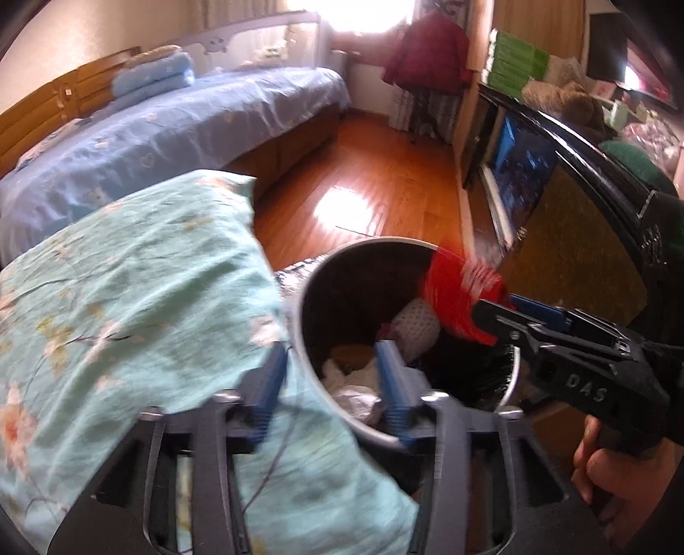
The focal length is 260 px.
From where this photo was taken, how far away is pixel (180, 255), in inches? Approx. 8.1 in
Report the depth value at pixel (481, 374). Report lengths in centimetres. Approx. 20.9 cm
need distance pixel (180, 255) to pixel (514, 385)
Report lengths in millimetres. Approx. 301 mm
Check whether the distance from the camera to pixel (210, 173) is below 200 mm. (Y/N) N
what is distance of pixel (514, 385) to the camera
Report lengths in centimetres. Approx. 15.9 cm
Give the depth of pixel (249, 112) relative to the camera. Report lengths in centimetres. Approx. 69.5 cm
